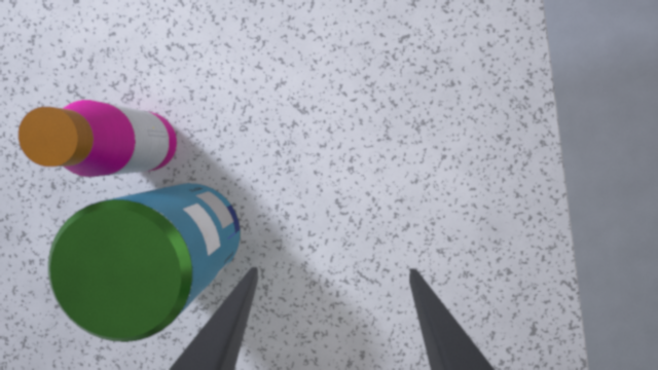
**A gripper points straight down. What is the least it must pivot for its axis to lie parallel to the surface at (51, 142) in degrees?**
90

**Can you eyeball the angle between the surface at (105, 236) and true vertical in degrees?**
90

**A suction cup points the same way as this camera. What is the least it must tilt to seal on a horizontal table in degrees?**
5

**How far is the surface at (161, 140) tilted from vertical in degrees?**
0

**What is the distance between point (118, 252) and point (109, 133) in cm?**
6.8

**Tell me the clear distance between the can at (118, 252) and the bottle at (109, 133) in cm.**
1.6

